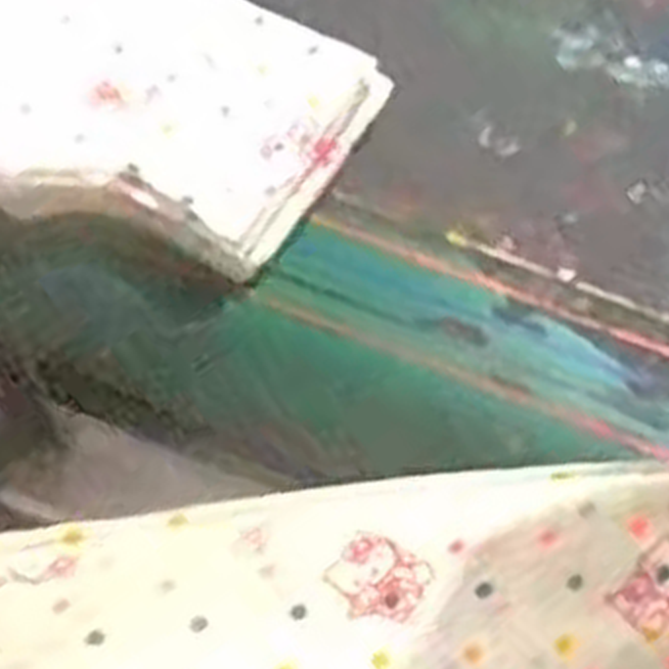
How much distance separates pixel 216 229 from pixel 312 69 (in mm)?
89

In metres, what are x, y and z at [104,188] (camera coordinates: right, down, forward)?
(-0.098, -0.062, 0.622)

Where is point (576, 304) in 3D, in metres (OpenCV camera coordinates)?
(0.108, -0.014, 0.642)

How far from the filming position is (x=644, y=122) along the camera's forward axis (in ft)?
2.230

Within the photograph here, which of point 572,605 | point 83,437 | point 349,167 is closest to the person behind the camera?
point 572,605

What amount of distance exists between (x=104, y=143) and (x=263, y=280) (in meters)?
0.091

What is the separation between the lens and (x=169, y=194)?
624mm

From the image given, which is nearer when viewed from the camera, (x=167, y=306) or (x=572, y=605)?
(x=572, y=605)

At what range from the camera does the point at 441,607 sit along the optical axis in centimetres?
43.4

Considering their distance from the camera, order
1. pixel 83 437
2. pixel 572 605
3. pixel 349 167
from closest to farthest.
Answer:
pixel 572 605
pixel 83 437
pixel 349 167

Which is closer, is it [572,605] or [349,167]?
[572,605]

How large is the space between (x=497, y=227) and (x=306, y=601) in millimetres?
279

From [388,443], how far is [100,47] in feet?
0.731

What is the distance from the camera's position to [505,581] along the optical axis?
438 mm

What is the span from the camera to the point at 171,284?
649mm

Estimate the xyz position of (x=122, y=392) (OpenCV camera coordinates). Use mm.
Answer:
(-90, 25, 622)

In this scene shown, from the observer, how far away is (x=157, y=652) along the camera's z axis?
1.361 feet

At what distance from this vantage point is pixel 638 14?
0.712 metres

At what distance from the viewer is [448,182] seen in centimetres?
67.1

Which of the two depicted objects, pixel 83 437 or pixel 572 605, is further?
pixel 83 437

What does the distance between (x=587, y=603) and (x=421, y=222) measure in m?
0.258

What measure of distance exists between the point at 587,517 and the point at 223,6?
0.334 meters

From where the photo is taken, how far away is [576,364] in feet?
2.064
